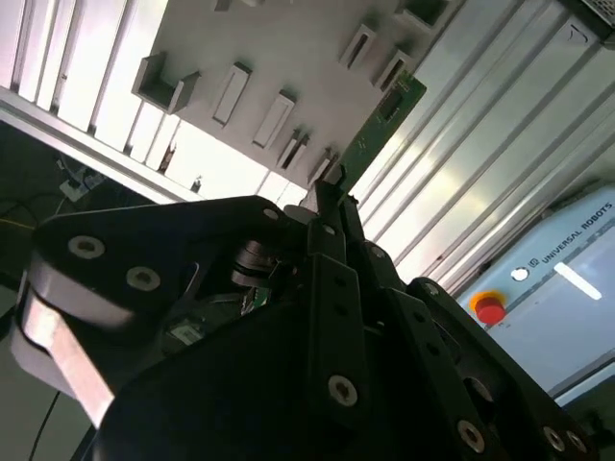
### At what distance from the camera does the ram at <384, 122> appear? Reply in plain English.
About 159 millimeters from the camera.

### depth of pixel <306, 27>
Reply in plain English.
Depth: 322 millimeters.

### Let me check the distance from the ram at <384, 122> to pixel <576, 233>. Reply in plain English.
321 millimeters or so.

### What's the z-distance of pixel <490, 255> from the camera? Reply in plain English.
It's 429 millimeters away.

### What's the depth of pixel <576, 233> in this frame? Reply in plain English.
It's 373 millimeters away.

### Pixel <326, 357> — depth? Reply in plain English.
Somewhere near 70 millimeters.

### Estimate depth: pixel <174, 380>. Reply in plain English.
Maybe 61 millimeters.

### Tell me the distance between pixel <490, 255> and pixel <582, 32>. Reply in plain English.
The distance is about 228 millimeters.

